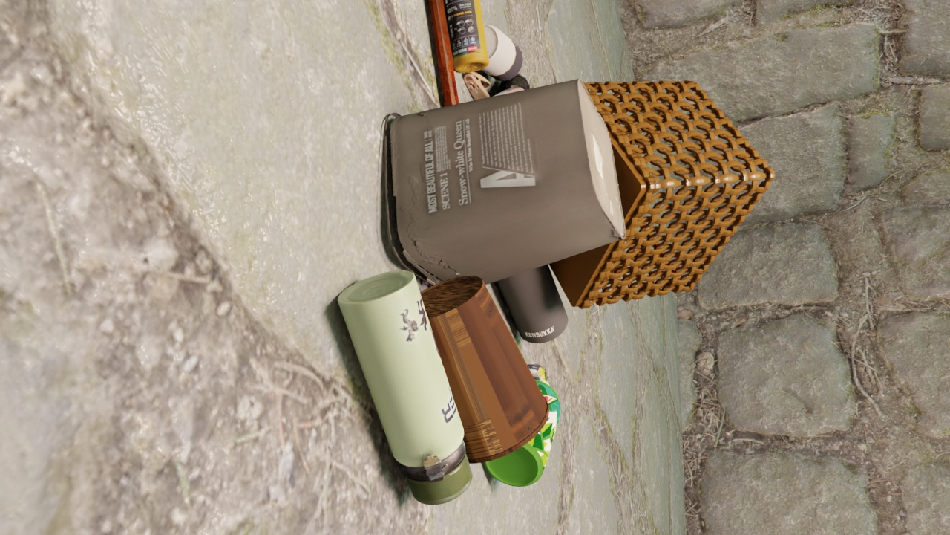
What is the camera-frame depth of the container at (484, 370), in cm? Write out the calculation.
Edge pixels: (462, 276), (513, 451)
Real size across the view ≈ 20.1 cm
Apparent size = √((513 − 462)² + (451 − 276)²) = 182 px
Focal length ≈ 680 px
Distance = focal length × real size ÷ apparent size = 680 × 20.1 ÷ 182 = 75.1 cm
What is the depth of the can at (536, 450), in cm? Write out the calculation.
Edge pixels: (555, 391), (498, 481)
Real size across the view ≈ 14.7 cm
Apparent size = √((555 − 498)² + (481 − 391)²) = 107 px
Distance = focal length × real size ÷ apparent size = 680 × 14.7 ÷ 107 = 93.4 cm
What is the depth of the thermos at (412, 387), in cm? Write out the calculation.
Edge pixels: (372, 276), (447, 502)
Real size across the view ≈ 23.2 cm
Apparent size = √((447 − 372)² + (502 − 276)²) = 238 px
Distance = focal length × real size ÷ apparent size = 680 × 23.2 ÷ 238 = 66.3 cm
